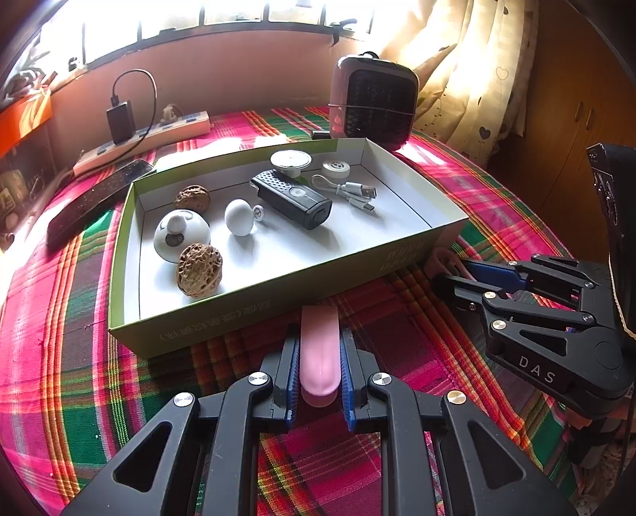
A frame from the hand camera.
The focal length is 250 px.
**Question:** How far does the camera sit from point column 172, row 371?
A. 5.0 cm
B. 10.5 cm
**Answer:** B

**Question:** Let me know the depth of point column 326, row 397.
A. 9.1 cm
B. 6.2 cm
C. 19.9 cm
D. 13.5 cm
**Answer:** A

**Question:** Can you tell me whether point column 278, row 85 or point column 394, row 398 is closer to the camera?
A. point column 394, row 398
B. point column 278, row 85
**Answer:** A

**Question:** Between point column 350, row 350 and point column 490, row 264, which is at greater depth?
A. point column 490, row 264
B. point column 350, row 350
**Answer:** A

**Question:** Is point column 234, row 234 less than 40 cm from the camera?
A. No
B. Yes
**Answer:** B

